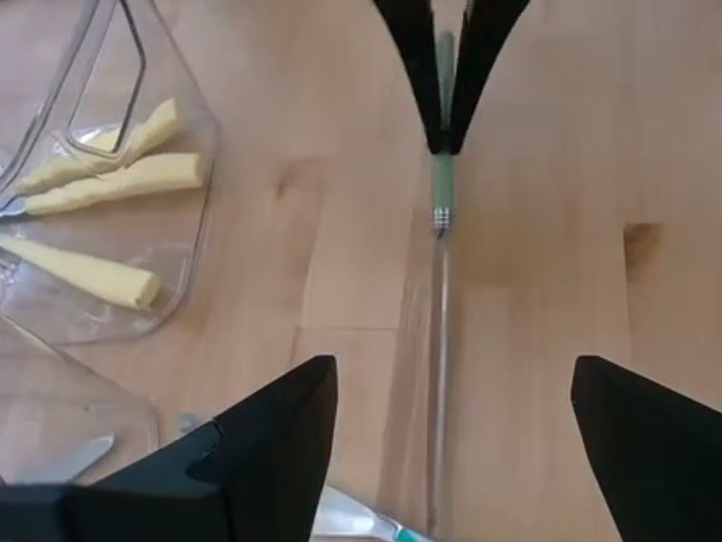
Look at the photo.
Vertical direction in the photo, the pale yellow handle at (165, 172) to the blade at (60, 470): down.
On the horizontal axis of the image, the gripper is positioned relative to the blade on the right.
The sideways direction that takes the gripper away from the pale yellow handle is right.
